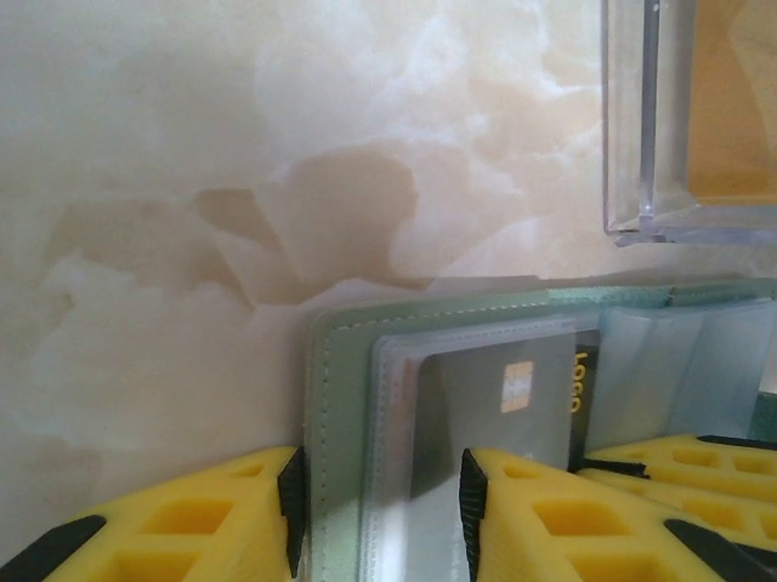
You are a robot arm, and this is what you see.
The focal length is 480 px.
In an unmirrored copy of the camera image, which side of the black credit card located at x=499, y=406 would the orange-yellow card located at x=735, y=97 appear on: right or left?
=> right
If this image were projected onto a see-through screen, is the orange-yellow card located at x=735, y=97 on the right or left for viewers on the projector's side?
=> right
